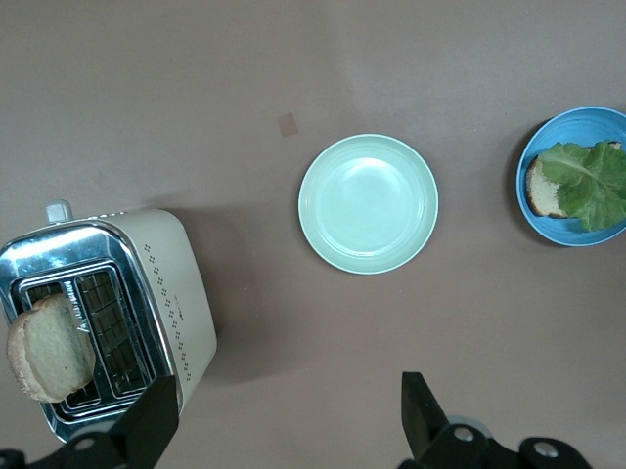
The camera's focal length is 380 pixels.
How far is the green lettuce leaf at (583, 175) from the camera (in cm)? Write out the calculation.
Physical span: about 11.6 cm
Opposite edges: (582, 147), (585, 228)
Span in pixels = sqrt((585 - 582)^2 + (228 - 147)^2) = 81 px
Depth = focal length * physical span / span in pixels = 380 * 11.6 / 81 = 54.4 cm
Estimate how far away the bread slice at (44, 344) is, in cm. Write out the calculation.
Physical span: about 9.5 cm
Opposite edges: (26, 312), (72, 392)
Span in pixels = sqrt((72 - 26)^2 + (392 - 312)^2) = 92 px
Depth = focal length * physical span / span in pixels = 380 * 9.5 / 92 = 39.2 cm
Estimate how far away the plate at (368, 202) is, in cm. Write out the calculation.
Physical span: about 20.0 cm
Opposite edges: (368, 134), (368, 274)
Span in pixels = 274 - 134 = 140 px
Depth = focal length * physical span / span in pixels = 380 * 20.0 / 140 = 54.3 cm
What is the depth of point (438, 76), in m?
0.537
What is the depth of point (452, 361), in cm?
59.8
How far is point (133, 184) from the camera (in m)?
0.553
